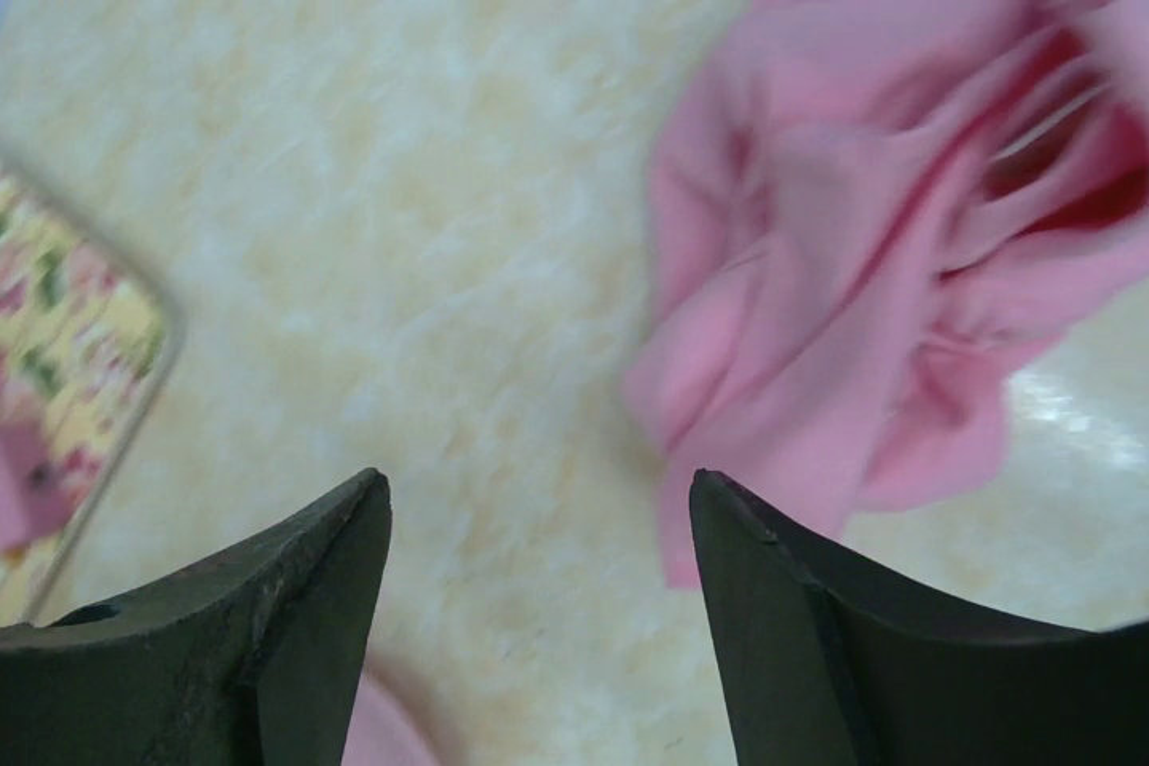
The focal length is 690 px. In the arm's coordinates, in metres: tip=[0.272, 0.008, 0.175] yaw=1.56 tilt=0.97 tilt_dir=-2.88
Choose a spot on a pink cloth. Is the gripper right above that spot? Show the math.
Pink cloth: at (883, 262)
Going straight down, the gripper lands at: (662, 456)
Offset right in the image ~ 0.072 m
Offset up in the image ~ 0.055 m
Image right, in the arm's axes = (cos(yaw), sin(yaw)) = (cos(1.56), sin(1.56)) = (0.011, 1.000)
Image up, in the arm's axes = (-sin(yaw), cos(yaw)) = (-1.000, 0.011)
Move = offset right * image right + offset up * image up = 0.072 * (0.011, 1.000) + 0.055 * (-1.000, 0.011) = (-0.054, 0.073) m
Target = tip + move = (0.272, 0.008) + (-0.054, 0.073) = (0.218, 0.081) m
Distance to move = sqrt((-0.054)**2 + 0.073**2) = 0.091 m
Lined up (within 0.02 m)? 0.091 >= 0.02, so no
